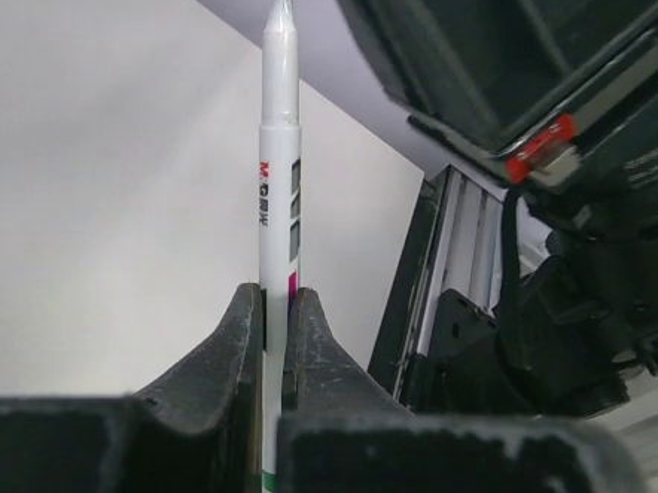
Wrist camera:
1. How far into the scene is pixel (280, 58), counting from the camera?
12.4 centimetres.
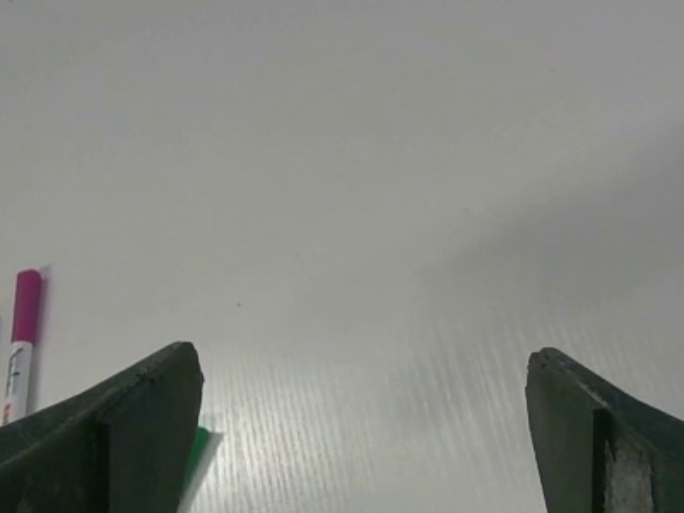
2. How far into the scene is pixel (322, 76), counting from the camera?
36.7 centimetres.
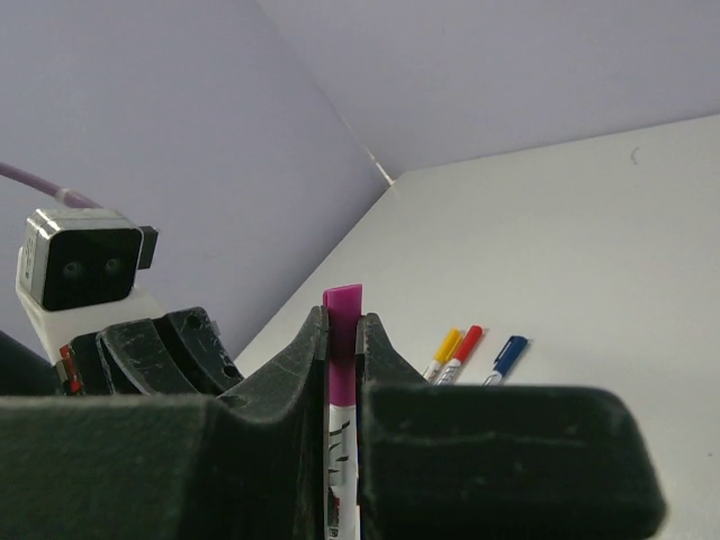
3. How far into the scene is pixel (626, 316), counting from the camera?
36.1 centimetres.
